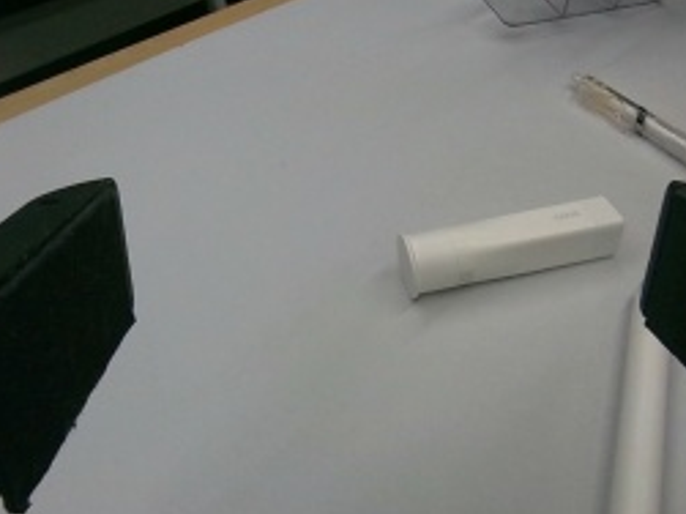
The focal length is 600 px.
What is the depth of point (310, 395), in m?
0.217
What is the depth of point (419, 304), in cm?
24.3
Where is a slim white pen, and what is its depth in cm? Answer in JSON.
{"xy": [640, 441], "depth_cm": 17.6}
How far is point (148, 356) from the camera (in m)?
0.241
